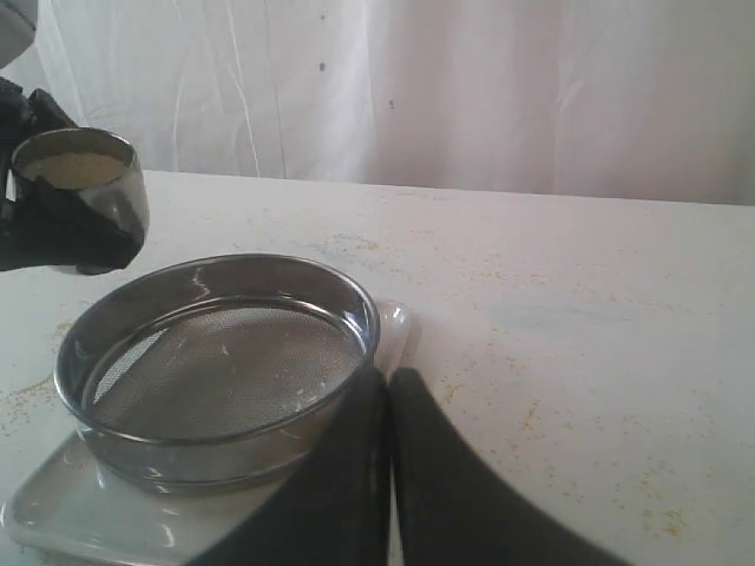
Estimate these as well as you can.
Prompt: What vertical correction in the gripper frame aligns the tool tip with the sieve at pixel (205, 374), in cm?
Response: Down: 15.4 cm

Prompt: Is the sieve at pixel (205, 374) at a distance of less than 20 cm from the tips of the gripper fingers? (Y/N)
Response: N

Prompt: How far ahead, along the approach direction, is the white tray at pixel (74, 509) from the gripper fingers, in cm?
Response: 16.0 cm

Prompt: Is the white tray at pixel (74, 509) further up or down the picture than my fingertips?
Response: Down

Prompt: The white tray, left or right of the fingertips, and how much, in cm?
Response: Left: 16.9 cm

